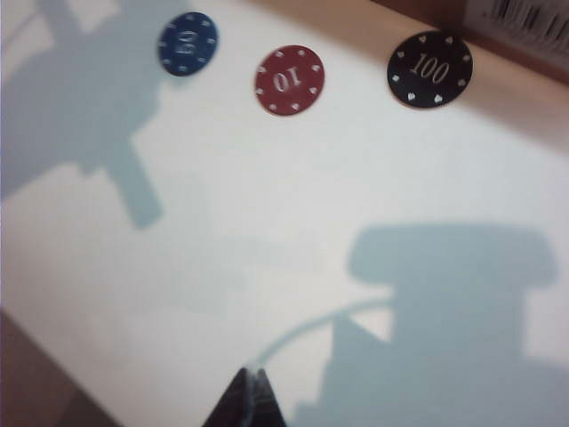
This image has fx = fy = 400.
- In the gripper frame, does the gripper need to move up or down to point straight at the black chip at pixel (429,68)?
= up
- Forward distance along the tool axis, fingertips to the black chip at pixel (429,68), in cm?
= 13.9
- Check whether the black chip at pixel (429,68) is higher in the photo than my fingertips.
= yes
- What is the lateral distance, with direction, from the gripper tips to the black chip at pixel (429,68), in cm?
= right 7.3
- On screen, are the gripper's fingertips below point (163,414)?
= no
